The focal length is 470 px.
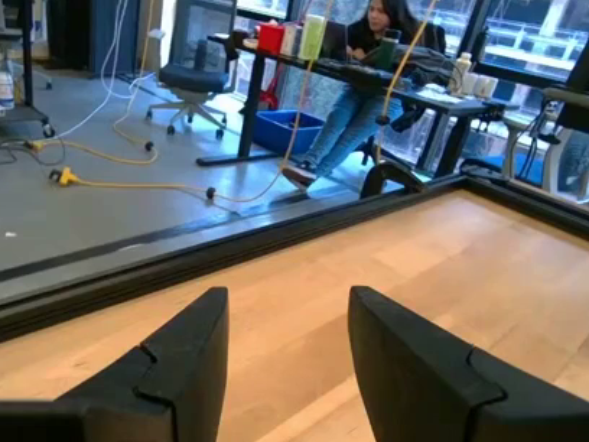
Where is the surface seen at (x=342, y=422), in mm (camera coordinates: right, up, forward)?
(29, -125, 293)

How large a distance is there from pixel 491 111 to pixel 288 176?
4.139 ft

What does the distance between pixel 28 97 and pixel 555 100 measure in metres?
3.160

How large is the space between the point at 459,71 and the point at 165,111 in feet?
8.367

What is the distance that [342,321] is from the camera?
389mm

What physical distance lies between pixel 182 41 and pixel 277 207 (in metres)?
1.658

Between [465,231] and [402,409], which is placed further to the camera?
[465,231]

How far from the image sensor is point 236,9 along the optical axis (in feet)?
11.062

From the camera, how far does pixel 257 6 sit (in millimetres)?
3929

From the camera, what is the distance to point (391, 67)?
7.682 feet

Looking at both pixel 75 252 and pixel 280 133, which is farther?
pixel 280 133

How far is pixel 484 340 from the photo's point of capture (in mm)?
413

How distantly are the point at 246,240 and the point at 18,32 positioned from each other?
3494 millimetres

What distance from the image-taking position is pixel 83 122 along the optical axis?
11.001ft

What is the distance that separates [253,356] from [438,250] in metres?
0.306

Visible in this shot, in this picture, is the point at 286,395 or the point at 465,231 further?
the point at 465,231

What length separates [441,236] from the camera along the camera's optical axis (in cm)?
59.4

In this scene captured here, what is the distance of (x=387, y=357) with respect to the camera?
0.085m

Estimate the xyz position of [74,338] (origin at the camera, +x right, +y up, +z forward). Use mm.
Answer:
(-147, -79, 294)

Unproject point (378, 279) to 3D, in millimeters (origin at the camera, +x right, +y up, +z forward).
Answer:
(79, -56, 463)

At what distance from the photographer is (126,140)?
3213 millimetres

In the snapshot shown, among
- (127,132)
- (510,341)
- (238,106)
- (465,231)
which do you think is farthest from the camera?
(238,106)

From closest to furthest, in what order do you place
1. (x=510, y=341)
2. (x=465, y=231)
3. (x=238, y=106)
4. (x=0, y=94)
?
(x=510, y=341) < (x=465, y=231) < (x=0, y=94) < (x=238, y=106)
